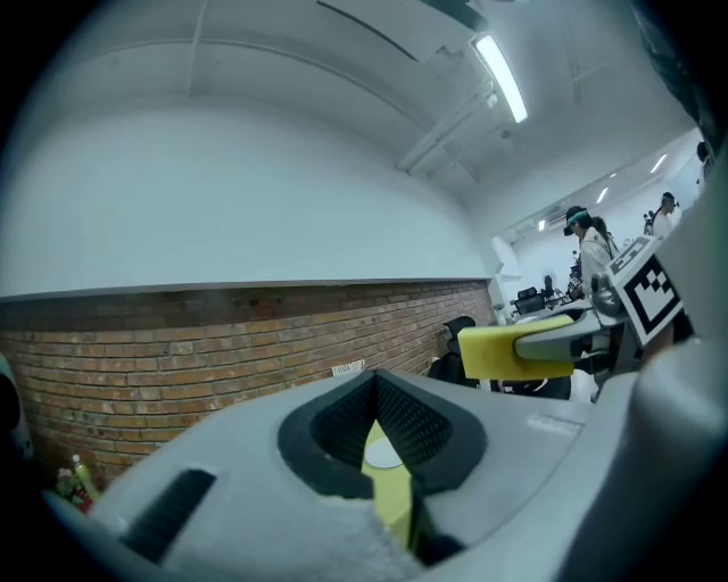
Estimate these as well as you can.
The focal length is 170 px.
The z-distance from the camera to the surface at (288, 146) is 881mm.
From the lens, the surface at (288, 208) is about 776mm away.
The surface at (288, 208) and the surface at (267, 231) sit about 180mm from each other.
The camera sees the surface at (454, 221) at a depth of 2115mm.
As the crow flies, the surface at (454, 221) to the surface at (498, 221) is 1002mm.
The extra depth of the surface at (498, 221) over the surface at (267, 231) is 1632mm.
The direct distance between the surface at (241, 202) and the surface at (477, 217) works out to 3244mm.
